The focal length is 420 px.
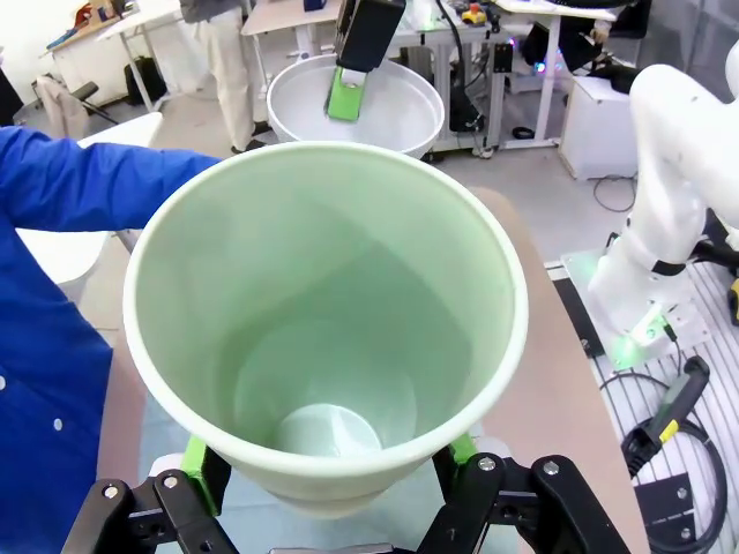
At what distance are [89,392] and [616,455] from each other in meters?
0.623

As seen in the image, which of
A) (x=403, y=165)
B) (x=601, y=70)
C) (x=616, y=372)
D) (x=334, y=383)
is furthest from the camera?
(x=601, y=70)

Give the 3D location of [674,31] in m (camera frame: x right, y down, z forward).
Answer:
(2.313, -1.875, 2.009)

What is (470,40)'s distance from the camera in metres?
1.526

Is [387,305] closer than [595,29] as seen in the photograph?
Yes

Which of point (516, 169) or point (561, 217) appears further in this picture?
point (516, 169)

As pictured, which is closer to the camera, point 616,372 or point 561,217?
point 616,372

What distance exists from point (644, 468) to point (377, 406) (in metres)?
0.528

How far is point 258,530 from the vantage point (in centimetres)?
35.9

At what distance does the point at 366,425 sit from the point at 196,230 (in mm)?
129

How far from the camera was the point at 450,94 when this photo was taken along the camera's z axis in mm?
1961

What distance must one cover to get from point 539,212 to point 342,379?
1.861 m

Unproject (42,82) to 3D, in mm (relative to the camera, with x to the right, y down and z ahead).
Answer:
(-2381, -1531, 2210)

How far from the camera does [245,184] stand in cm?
11.8

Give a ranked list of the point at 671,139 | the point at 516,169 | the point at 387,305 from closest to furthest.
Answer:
1. the point at 387,305
2. the point at 671,139
3. the point at 516,169

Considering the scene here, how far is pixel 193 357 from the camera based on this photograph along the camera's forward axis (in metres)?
0.117

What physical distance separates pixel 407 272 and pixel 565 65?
268.1cm

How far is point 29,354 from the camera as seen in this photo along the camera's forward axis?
34.5 centimetres

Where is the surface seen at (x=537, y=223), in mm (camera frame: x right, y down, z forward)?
(804, -288, 1771)

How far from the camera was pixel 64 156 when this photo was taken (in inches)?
14.18

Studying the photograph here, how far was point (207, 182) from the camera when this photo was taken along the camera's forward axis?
108mm

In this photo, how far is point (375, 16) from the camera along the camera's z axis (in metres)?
0.214

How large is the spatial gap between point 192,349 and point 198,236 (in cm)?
3.3
